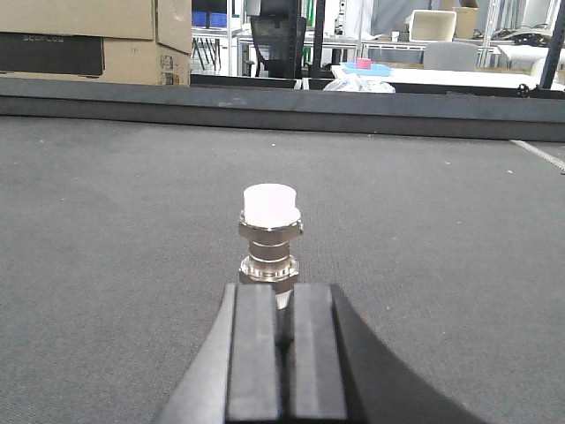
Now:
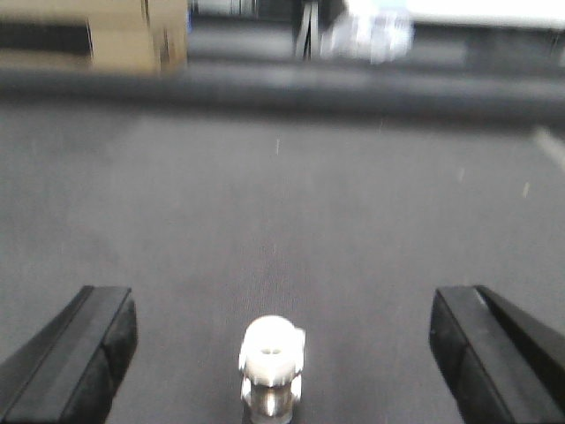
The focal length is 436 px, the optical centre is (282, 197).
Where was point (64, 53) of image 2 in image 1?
[78, 71]
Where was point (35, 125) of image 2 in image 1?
[44, 130]
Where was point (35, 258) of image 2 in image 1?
[36, 204]
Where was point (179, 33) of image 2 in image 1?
[184, 66]
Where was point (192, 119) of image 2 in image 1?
[192, 129]
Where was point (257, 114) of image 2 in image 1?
[254, 127]
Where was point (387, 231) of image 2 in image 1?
[381, 194]
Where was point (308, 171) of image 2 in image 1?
[303, 159]
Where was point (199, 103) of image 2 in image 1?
[200, 117]
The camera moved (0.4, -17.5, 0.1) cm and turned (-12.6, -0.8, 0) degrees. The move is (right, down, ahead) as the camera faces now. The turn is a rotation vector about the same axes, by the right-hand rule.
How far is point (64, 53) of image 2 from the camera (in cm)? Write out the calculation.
Match in image 1: (78, 71)
Lens distortion: small
With the camera's turn undone = (78, 71) rotated by (12.6, 0.8, 0) degrees = (66, -41)
Shift in y = -41 - 53 = -94 px
Pixels from centre = -41 - 197 = -238 px
Depth = (focal length × move down - pixels from centre × move ahead) / shift = (436 × (-17.5) - (-238) × 0.1) / (-94) = (-7630 - (-23.8)) / (-94) = -7606.2 / (-94) = 80.9 cm
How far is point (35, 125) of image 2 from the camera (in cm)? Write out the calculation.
Match in image 1: (44, 130)
Lens distortion: small
With the camera's turn undone = (44, 130) rotated by (12.6, 0.8, 0) degrees = (38, 28)
Shift in y = 28 - 125 = -97 px
Pixels from centre = 28 - 197 = -169 px
Depth = (focal length × move down - pixels from centre × move ahead) / shift = (436 × (-17.5) - (-169) × 0.1) / (-97) = (-7630 - (-16.9)) / (-97) = -7613.1 / (-97) = 78.5 cm
